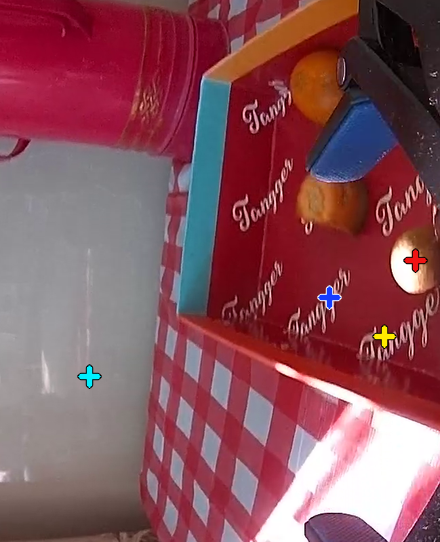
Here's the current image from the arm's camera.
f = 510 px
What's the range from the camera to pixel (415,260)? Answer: 18.7 cm
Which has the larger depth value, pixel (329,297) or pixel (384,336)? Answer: Pixel (329,297)
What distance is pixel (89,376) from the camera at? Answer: 57.1 cm
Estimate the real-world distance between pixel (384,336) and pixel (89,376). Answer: 42.1 cm
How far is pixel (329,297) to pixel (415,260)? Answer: 9.1 cm
